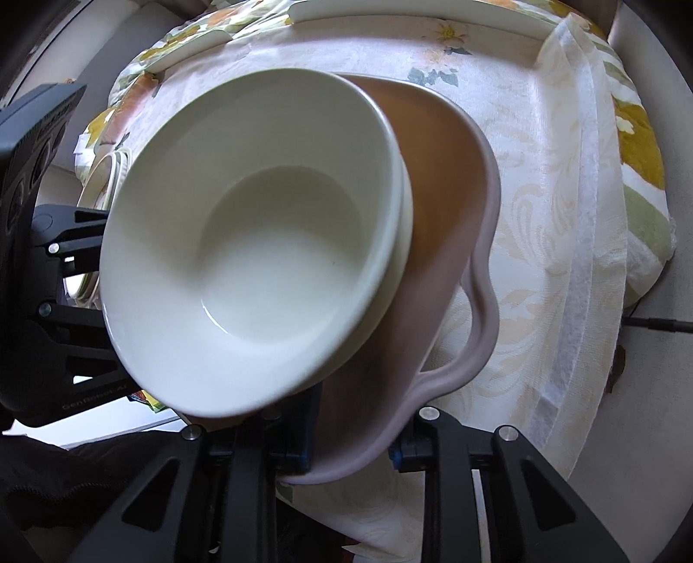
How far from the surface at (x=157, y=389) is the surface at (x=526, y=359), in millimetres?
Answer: Roughly 143 millimetres.
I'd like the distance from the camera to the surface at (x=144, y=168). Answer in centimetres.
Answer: Roughly 7.4 centimetres.
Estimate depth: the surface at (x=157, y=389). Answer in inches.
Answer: Roughly 2.3 inches.
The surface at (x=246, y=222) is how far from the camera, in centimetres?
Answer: Roughly 10.6 centimetres.
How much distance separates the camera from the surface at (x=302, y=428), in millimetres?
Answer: Roughly 74 millimetres.
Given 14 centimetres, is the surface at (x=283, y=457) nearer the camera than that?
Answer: Yes.
